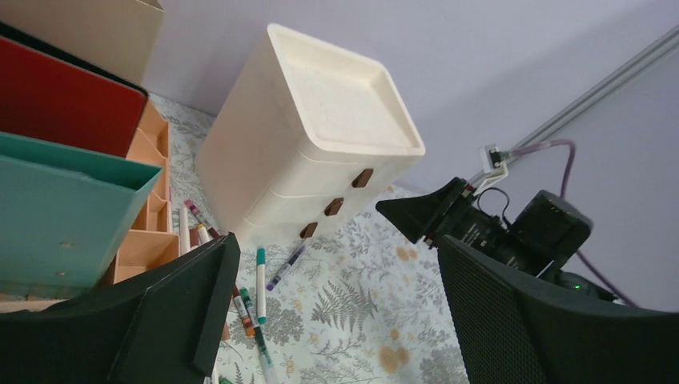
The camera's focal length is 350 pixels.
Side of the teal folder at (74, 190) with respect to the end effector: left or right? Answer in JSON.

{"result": "left"}

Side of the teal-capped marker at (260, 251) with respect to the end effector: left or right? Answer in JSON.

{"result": "left"}

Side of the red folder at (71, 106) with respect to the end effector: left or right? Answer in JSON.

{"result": "left"}

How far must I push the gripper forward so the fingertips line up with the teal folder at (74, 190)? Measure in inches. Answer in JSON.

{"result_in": 1.3}

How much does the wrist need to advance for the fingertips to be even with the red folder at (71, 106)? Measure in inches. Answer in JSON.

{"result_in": 4.3}

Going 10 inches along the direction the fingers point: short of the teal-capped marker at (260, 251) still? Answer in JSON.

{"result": false}

